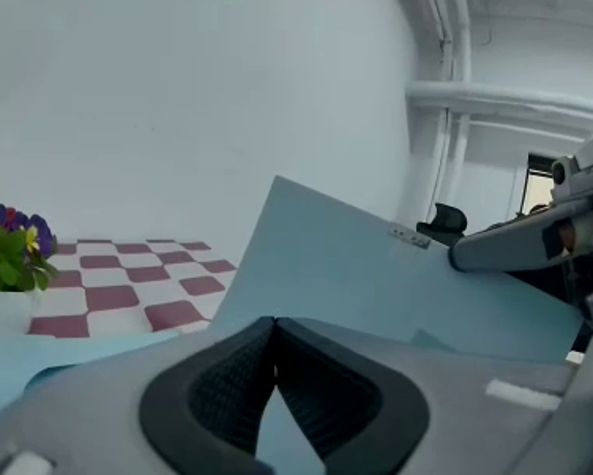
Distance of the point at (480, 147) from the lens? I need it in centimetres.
Around 180.3 centimetres.

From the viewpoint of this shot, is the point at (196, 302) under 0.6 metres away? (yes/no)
Yes.

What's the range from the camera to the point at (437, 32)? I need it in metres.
Around 1.550 metres.

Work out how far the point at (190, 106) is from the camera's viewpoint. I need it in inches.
Around 22.0 inches.

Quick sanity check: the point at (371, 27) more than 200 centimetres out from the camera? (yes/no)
No.

